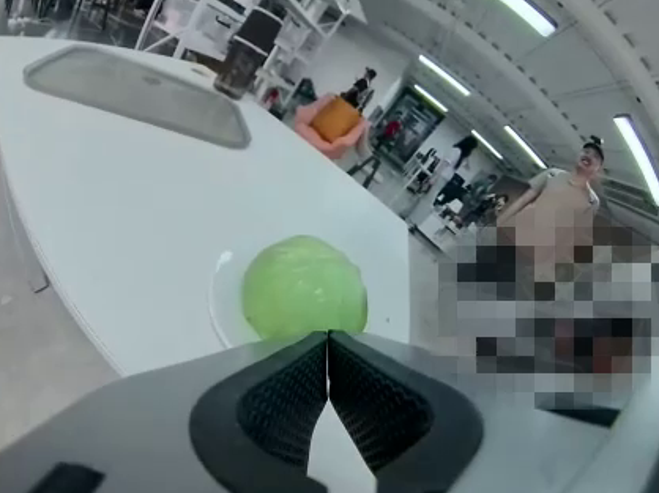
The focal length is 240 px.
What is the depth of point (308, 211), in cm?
34.9
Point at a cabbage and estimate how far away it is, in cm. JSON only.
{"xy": [300, 285], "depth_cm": 14.7}
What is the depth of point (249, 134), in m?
0.41
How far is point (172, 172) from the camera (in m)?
0.23
